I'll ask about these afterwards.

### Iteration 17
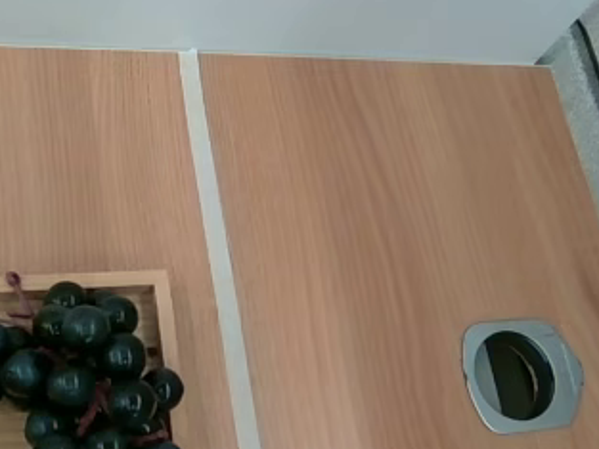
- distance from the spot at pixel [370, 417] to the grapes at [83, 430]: 16.5 cm
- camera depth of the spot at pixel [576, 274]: 49.4 cm

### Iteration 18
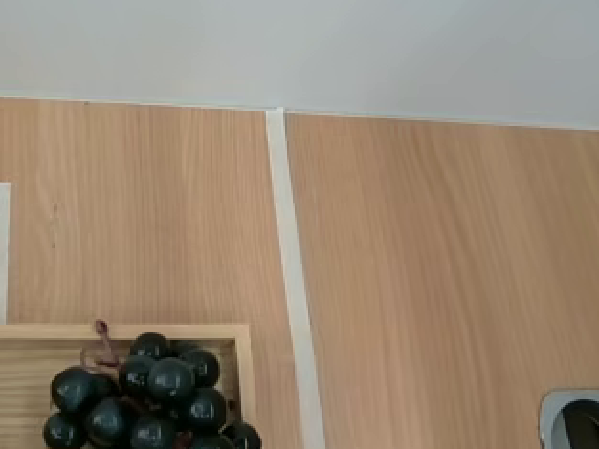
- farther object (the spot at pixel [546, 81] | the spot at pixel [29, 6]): The spot at pixel [546, 81]
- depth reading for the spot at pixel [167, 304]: 40.6 cm
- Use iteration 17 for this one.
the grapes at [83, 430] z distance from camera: 31.2 cm
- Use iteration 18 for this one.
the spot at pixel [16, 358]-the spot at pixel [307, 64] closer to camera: The spot at pixel [16, 358]

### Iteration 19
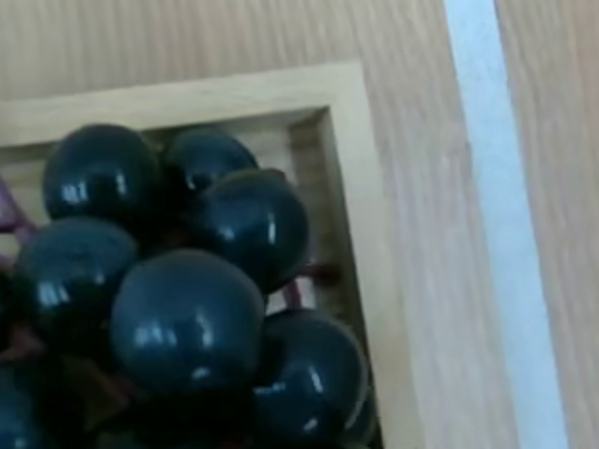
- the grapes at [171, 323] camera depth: 9.1 cm

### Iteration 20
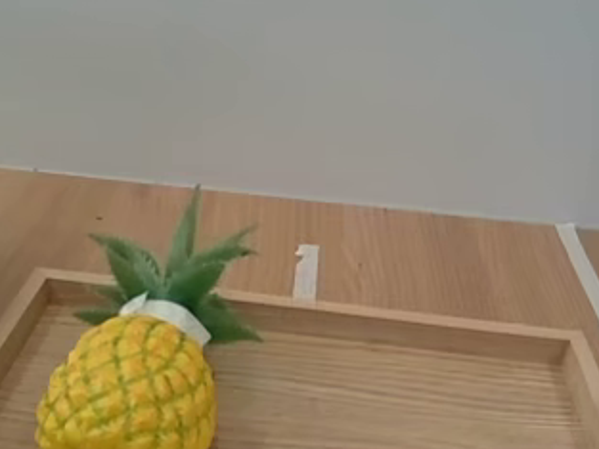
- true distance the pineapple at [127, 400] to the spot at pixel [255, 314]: 12.8 cm

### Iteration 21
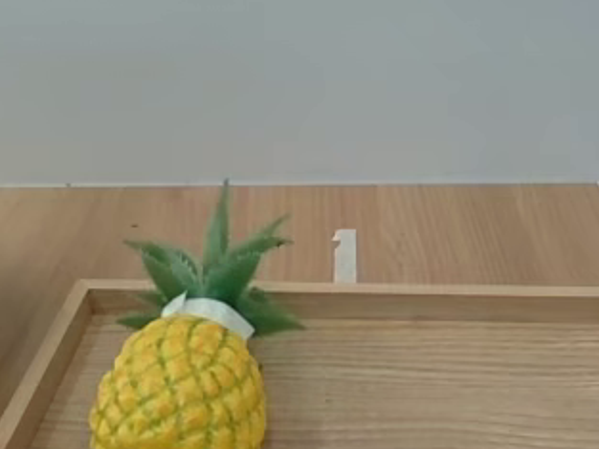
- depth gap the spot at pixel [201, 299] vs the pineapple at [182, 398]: 5.4 cm
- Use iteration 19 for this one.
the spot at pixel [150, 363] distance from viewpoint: 9.1 cm
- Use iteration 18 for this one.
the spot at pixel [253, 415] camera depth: 36.4 cm
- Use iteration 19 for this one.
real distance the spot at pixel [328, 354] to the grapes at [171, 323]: 2.4 cm
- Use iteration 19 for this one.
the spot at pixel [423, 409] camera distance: 16.6 cm
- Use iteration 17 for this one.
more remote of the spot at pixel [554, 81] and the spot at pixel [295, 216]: The spot at pixel [554, 81]
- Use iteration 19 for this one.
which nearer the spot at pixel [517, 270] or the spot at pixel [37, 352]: The spot at pixel [37, 352]
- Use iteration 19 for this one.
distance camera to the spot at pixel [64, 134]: 13.6 cm
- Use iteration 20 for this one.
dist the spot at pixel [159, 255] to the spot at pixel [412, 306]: 14.3 cm
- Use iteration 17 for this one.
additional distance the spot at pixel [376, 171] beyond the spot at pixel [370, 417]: 7.3 cm
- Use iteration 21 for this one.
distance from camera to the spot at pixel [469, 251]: 41.5 cm
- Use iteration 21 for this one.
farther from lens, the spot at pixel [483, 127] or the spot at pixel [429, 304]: The spot at pixel [483, 127]
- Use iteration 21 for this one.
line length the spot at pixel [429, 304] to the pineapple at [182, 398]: 15.1 cm
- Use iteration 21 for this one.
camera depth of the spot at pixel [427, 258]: 41.1 cm
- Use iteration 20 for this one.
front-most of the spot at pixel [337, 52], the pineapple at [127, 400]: The pineapple at [127, 400]
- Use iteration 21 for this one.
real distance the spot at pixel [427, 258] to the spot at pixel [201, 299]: 17.0 cm
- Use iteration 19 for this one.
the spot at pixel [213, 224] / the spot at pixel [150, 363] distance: 2.6 cm
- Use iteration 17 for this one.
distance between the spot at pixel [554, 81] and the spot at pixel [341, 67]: 16.6 cm
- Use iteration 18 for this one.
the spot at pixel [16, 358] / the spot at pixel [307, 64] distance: 23.6 cm
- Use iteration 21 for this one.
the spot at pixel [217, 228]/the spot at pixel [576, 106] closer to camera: The spot at pixel [217, 228]
